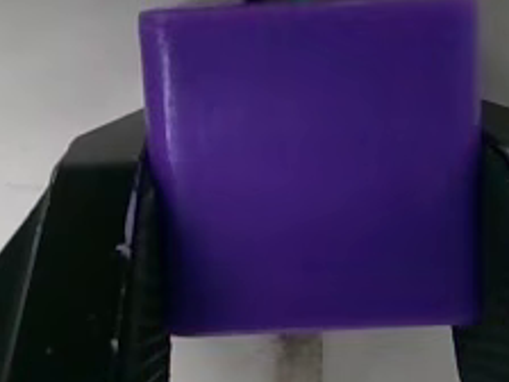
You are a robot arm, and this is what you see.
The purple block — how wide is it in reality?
The purple block: about 0.028 meters.

